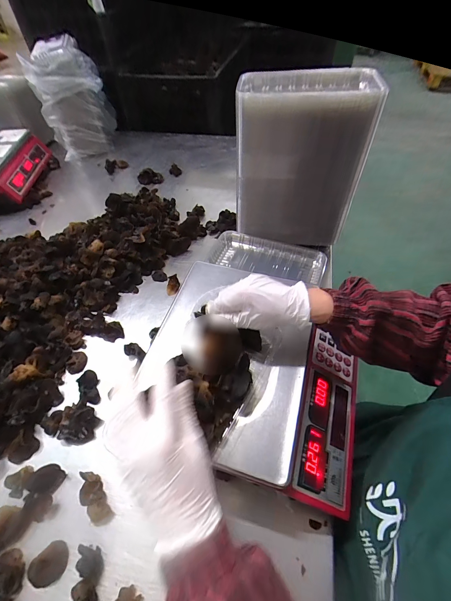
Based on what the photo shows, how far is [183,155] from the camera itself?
1.058 metres

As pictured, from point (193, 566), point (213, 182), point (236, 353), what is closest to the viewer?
point (193, 566)

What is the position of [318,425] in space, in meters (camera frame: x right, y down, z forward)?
(0.125, 0.167, 0.383)

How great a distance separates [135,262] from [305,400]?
47.2cm

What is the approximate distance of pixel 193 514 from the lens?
0.752 feet

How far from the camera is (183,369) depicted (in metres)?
0.354

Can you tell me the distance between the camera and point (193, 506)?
0.232 meters

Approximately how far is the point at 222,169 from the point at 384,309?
0.866m

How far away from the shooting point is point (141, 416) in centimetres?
25.3

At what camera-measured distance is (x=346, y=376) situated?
0.438m

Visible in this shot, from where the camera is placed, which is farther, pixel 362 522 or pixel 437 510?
pixel 362 522

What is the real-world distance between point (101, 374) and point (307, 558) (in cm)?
40.4

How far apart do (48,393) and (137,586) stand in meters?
0.301

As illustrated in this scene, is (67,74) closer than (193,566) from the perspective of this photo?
No

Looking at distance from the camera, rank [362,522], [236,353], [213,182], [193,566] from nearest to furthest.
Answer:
1. [193,566]
2. [362,522]
3. [236,353]
4. [213,182]

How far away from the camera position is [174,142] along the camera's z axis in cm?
114.5

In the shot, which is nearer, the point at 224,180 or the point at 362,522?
the point at 362,522

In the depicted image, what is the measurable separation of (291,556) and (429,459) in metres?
0.220

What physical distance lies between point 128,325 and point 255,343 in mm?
299

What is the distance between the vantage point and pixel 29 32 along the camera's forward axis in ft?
3.440

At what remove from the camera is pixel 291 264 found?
24.73 inches

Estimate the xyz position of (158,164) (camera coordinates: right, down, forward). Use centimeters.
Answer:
(-24.4, -49.3, 103.8)

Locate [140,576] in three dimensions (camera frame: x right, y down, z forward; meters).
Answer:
(-0.102, 0.332, 0.346)
